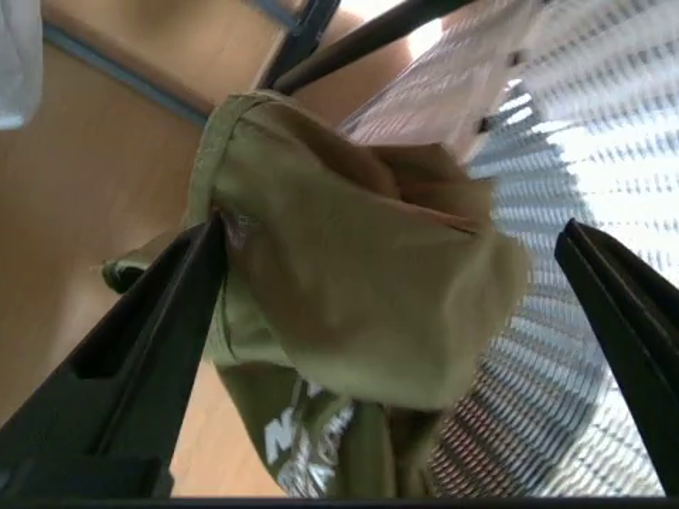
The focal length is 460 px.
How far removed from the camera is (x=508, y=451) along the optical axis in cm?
50.6

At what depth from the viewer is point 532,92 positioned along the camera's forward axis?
40.1cm

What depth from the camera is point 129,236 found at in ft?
1.831

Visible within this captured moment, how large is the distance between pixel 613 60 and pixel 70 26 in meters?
0.516

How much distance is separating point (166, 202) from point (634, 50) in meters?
0.495

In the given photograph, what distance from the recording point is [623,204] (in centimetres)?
40.7

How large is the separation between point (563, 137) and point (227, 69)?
1.255ft

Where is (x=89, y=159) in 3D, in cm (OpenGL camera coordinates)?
(-27.9, 10.7, -52.3)

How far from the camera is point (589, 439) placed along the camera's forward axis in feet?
1.485

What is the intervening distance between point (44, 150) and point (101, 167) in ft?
0.182

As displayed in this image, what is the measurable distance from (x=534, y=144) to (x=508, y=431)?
32.3cm

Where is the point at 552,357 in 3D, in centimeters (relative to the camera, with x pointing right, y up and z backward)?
(24.5, -11.8, -51.4)

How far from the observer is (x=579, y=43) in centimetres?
33.9

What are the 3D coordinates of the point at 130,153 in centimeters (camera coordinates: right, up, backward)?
(-23.9, 11.6, -53.6)

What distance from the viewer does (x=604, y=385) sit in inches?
18.09

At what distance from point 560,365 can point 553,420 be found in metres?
0.060

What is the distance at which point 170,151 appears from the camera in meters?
0.551

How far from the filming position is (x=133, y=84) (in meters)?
0.514
